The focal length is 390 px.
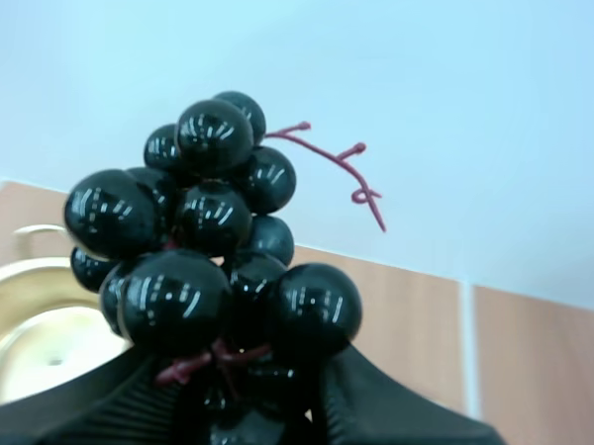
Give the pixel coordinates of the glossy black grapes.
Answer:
(207, 254)

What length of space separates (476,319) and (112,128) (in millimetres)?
445

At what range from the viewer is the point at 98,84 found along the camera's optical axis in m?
0.360

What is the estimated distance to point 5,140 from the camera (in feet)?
1.560

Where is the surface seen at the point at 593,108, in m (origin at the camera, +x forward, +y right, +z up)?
(0.254, 0.199, 0.077)

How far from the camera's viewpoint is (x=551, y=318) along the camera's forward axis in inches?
16.68

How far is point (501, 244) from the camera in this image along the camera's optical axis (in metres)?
0.382

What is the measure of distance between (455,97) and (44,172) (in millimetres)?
508

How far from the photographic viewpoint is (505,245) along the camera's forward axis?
1.252 feet

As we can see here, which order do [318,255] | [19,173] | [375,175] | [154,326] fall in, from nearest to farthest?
1. [154,326]
2. [375,175]
3. [318,255]
4. [19,173]

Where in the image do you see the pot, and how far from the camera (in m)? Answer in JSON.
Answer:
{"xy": [28, 332], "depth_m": 0.318}

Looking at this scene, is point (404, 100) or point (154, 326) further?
point (404, 100)

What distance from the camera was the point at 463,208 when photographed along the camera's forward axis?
0.357 metres

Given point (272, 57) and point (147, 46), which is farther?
point (147, 46)

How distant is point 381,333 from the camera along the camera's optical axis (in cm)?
40.8

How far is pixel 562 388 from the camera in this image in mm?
379

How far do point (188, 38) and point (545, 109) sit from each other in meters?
0.266

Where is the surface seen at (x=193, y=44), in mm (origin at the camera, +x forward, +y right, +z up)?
(300, -81, 139)

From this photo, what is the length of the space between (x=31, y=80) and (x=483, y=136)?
16.64 inches
